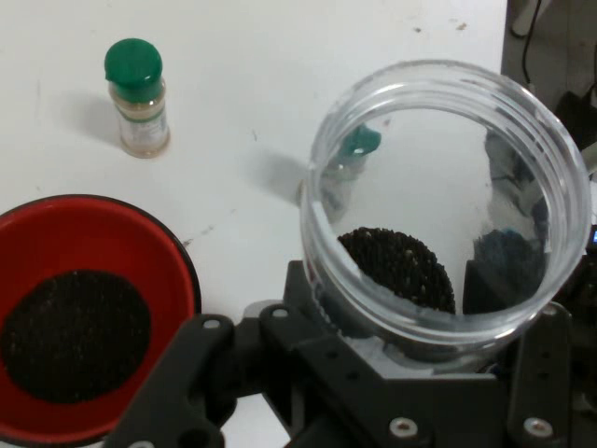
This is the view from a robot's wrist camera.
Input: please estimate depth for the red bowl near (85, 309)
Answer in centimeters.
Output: 39.2 cm
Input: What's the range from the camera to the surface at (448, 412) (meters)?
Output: 0.106 m
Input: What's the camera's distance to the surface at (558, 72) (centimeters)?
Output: 130.3 cm
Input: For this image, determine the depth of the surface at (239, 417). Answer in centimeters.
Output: 39.9 cm
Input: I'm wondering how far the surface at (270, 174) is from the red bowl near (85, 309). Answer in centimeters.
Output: 17.7 cm
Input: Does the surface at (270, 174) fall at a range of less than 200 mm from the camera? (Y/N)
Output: N
